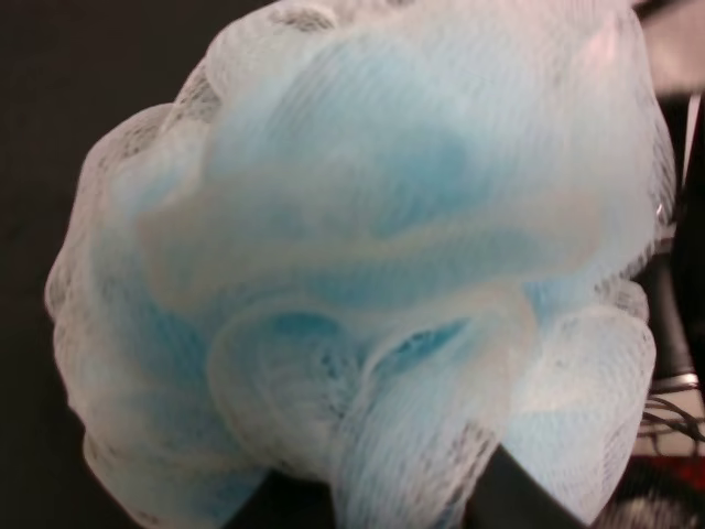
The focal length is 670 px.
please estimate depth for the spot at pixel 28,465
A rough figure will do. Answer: 32cm
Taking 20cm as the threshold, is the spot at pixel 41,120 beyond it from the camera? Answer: yes
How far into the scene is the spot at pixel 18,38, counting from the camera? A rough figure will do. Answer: 35cm
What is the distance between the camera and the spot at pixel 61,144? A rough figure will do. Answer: 36cm
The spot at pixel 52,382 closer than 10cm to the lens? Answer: no
